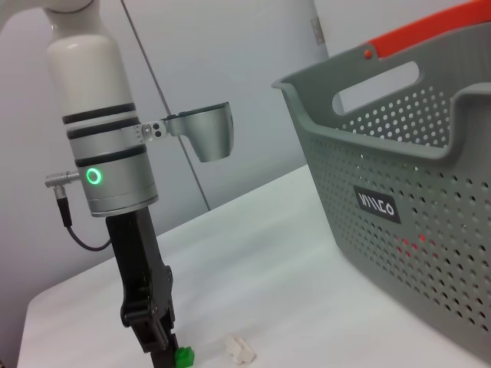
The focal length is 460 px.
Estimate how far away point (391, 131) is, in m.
0.535
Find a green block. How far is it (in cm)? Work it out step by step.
Position in the image: (185, 354)
Edges: (175, 357), (194, 357)
Apparent size = 194 - 175 = 19 px
Real size: about 1.8 cm
Depth = focal length * real size / apparent size = 460 * 1.8 / 19 = 43.6 cm
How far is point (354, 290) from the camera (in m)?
0.440
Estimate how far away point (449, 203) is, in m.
0.265
